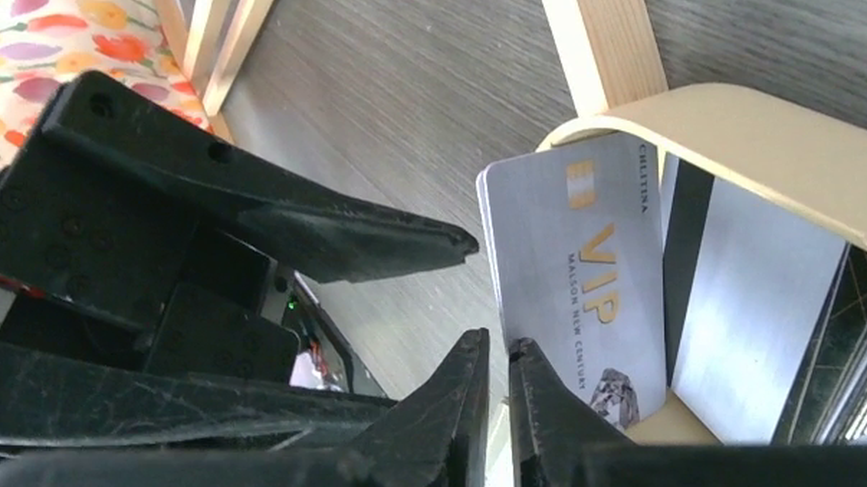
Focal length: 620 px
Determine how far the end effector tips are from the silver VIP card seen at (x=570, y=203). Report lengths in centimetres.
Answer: 4
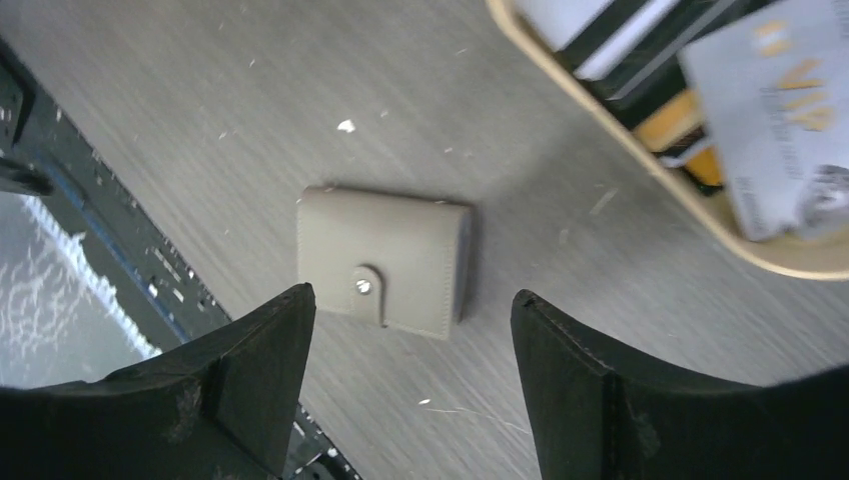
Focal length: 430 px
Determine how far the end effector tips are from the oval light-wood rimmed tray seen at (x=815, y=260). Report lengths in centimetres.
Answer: 15
